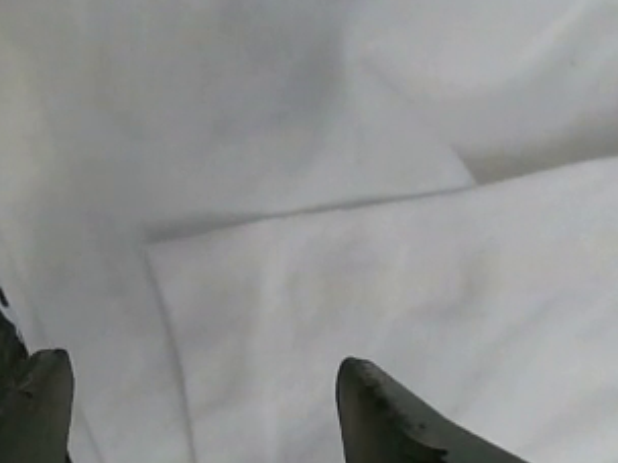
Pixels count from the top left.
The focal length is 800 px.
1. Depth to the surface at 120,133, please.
Somewhere near 7.5 inches.
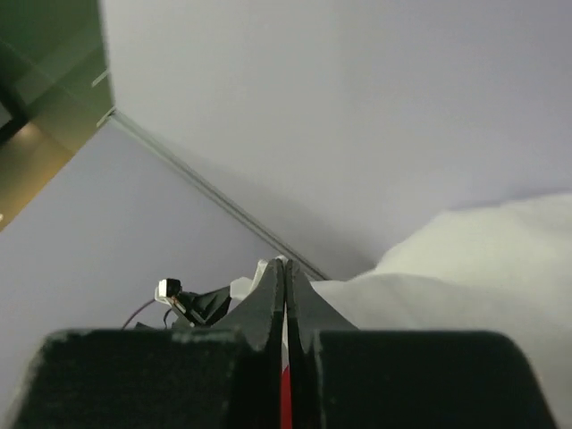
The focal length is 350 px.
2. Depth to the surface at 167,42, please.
Somewhere near 21.9 inches.
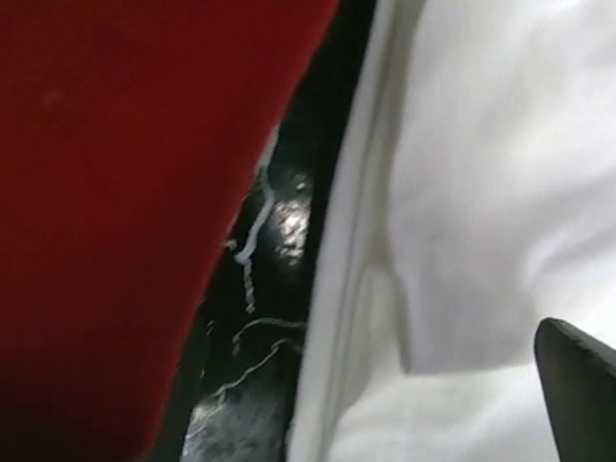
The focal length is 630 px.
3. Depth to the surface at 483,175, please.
Somewhere near 6.1 inches.
